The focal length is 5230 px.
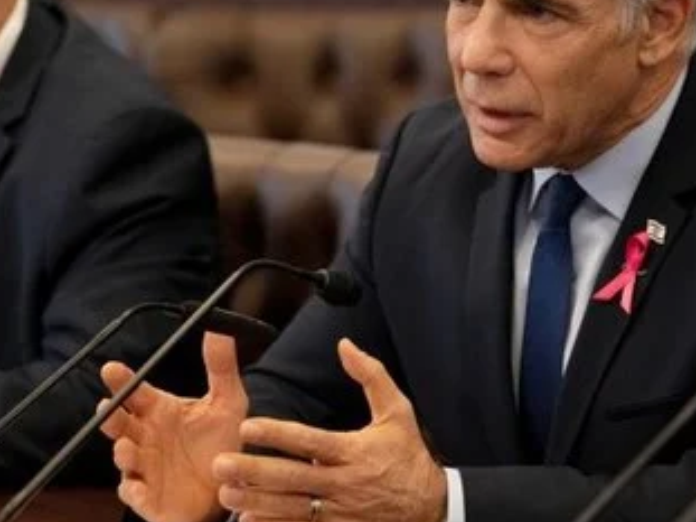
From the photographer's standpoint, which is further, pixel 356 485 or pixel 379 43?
pixel 379 43

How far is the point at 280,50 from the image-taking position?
10.8 meters

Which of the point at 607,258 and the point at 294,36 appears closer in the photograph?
the point at 607,258

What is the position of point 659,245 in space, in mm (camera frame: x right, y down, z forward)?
(334, -17, 5639)

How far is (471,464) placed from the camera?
5.99 m

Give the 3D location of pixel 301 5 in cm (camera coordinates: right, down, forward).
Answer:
(-12, -64, 1317)

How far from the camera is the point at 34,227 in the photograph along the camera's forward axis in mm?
7040

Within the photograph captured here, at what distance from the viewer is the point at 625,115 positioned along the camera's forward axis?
5.83m

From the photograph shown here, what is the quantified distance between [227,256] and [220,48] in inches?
129

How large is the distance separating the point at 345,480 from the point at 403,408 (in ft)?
0.38

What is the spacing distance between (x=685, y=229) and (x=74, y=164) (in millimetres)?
1576

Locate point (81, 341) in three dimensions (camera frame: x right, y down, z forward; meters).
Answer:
(-0.34, 0.10, 6.73)

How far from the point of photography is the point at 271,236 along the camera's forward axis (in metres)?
7.44

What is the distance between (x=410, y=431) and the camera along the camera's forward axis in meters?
5.00

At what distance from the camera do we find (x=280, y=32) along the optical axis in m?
10.8

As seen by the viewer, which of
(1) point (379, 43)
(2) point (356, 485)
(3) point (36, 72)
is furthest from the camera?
(1) point (379, 43)

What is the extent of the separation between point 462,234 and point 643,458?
224 cm

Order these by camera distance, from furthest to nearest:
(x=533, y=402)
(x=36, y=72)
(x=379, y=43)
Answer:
(x=379, y=43), (x=36, y=72), (x=533, y=402)

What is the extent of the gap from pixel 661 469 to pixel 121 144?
192 cm

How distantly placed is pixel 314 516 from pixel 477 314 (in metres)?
0.99

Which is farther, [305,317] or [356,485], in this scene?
[305,317]

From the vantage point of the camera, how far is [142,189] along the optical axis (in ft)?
23.0

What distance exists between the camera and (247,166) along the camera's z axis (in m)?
7.56
